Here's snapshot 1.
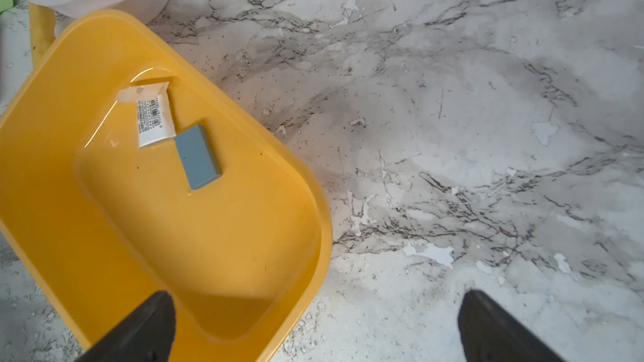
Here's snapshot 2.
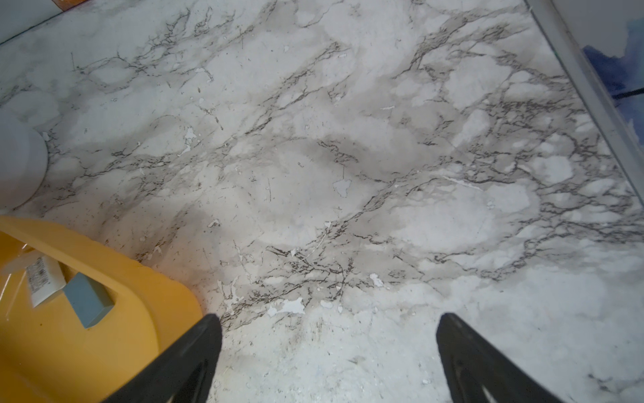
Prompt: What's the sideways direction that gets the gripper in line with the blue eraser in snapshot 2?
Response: left

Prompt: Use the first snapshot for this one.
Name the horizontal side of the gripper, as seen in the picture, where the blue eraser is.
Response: left

